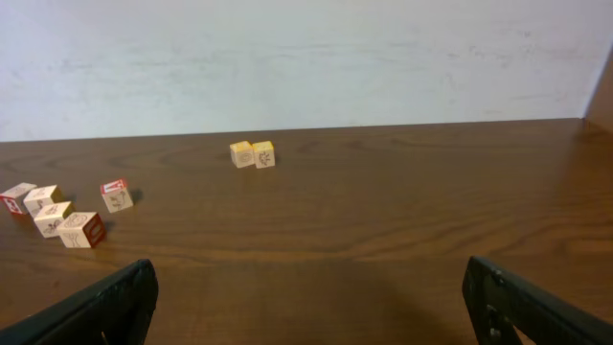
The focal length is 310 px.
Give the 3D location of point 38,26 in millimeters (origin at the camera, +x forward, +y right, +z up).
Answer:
(534, -459, 251)

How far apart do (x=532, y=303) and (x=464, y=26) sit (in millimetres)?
589

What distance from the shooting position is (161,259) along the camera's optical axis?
0.340 metres

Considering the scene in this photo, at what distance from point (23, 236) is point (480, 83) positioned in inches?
29.70

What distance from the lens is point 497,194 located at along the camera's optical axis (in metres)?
0.414

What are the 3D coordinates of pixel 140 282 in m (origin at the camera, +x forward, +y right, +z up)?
(0.086, -0.045, -0.031)

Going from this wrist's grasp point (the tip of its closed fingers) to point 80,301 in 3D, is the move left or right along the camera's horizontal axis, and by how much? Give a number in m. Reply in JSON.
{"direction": "left", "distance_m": 0.048}

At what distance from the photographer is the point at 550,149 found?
516 mm

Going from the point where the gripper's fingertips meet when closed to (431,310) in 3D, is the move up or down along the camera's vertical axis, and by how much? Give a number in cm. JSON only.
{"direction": "down", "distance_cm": 8.8}

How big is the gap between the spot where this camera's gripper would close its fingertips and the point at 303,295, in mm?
213

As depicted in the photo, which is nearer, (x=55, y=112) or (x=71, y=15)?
(x=71, y=15)

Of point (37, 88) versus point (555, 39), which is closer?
point (555, 39)

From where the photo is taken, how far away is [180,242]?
14.25 inches

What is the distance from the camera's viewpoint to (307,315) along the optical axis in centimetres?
27.4

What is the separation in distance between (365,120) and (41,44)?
0.608 meters

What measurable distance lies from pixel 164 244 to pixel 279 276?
0.481 feet

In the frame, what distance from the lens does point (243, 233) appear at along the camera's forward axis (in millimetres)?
372

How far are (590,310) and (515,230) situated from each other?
4.06 inches

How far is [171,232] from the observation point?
1.240 feet

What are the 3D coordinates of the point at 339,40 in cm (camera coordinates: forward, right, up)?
(54.6, 6.3, 23.0)

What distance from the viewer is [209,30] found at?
0.537m

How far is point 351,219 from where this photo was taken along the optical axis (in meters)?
0.383

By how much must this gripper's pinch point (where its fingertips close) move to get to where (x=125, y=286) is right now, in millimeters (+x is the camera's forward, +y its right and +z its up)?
(-16, -45, 5)

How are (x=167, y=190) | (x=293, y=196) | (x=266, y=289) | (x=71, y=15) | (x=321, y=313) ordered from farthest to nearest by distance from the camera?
(x=71, y=15)
(x=167, y=190)
(x=293, y=196)
(x=266, y=289)
(x=321, y=313)

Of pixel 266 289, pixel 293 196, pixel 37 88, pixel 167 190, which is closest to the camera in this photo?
pixel 266 289

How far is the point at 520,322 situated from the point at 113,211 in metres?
0.465

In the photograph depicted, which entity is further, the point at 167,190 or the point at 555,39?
the point at 555,39
